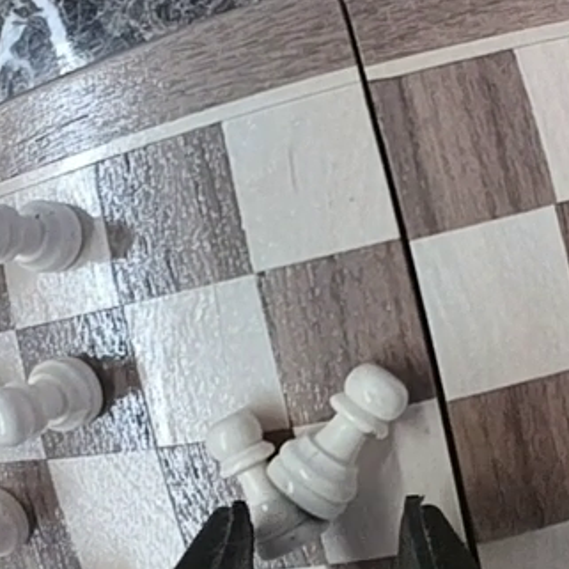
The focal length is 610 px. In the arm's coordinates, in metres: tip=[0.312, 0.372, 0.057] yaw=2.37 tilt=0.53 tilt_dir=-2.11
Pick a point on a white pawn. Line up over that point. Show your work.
White pawn: pixel (314, 467)
Going straight down, the gripper lands at: (328, 525)
Gap right in the image: about -0.003 m
Gap up in the image: about 0.011 m
Image right, in the arm's axes = (cos(yaw), sin(yaw)) = (cos(2.37), sin(2.37)) = (-0.717, 0.697)
Image up, in the arm's axes = (-sin(yaw), cos(yaw)) = (-0.697, -0.717)
Move = gap right * image right + gap up * image up = -0.003 * (-0.717, 0.697) + 0.011 * (-0.697, -0.717) = (-0.006, -0.010) m
Goal = tip + move = (0.312, 0.372) + (-0.006, -0.010) = (0.306, 0.362) m
Length of the move = sqrt((-0.006)^2 + (-0.010)^2) = 0.012 m
Lined up already (within 0.02 m)? 0.012 < 0.02, so yes
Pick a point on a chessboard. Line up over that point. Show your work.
Chessboard: pixel (449, 169)
Going straight down, the gripper lands at: (328, 525)
Gap right in the image: about 0.021 m
Gap up in the image: about 0.063 m
Image right, in the arm's axes = (cos(yaw), sin(yaw)) = (cos(2.37), sin(2.37)) = (-0.717, 0.697)
Image up, in the arm's axes = (-sin(yaw), cos(yaw)) = (-0.697, -0.717)
Move = gap right * image right + gap up * image up = 0.021 * (-0.717, 0.697) + 0.063 * (-0.697, -0.717) = (-0.059, -0.031) m
Goal = tip + move = (0.312, 0.372) + (-0.059, -0.031) = (0.253, 0.341) m
Length of the move = sqrt((-0.059)^2 + (-0.031)^2) = 0.067 m
Lined up already (within 0.02 m)? 0.067 >= 0.02, so no
